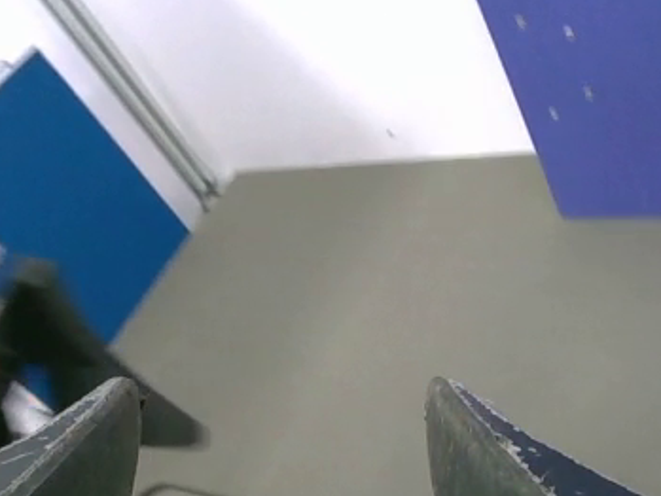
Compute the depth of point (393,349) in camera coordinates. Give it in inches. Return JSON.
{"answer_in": 25.8}
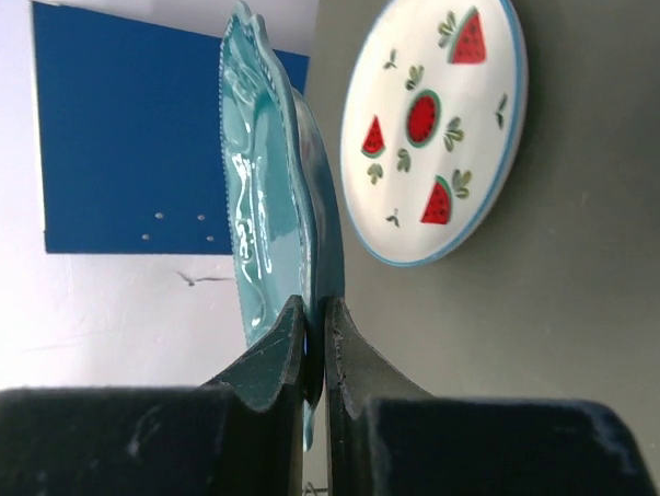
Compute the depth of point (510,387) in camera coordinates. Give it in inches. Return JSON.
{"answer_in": 9.6}
